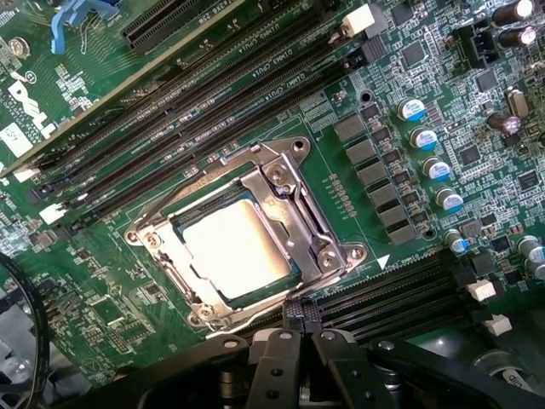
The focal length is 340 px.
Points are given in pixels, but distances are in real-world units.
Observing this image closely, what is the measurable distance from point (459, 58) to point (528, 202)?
0.07 m

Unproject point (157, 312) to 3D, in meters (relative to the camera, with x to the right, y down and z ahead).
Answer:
(-0.064, 0.058, 0.186)

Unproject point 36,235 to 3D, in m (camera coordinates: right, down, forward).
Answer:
(-0.124, 0.014, 0.175)

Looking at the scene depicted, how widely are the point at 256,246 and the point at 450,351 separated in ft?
0.37

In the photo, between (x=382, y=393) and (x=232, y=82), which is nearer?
(x=382, y=393)

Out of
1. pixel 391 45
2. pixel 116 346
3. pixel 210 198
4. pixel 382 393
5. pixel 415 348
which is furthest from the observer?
pixel 116 346

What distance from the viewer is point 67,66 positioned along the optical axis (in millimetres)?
141

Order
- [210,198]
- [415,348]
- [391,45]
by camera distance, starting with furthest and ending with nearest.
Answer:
[210,198], [391,45], [415,348]

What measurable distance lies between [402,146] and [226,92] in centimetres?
7.5

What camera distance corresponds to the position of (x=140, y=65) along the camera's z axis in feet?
0.45

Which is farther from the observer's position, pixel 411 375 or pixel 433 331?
pixel 433 331

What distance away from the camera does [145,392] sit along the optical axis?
0.08 m

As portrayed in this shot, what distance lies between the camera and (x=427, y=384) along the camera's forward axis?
0.09 meters

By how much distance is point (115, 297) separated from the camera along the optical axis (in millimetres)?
186

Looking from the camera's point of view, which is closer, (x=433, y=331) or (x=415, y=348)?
(x=415, y=348)

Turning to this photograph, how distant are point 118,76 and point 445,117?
13.5 centimetres

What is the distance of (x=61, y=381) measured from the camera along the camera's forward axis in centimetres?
24.5

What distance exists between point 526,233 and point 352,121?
3.66 inches

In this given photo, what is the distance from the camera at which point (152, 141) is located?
14.7cm

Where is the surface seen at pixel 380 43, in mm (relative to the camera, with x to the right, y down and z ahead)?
(35, -53, 108)

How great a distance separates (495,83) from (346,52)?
57mm

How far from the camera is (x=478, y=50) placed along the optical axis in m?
0.12

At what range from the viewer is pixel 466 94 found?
127 mm
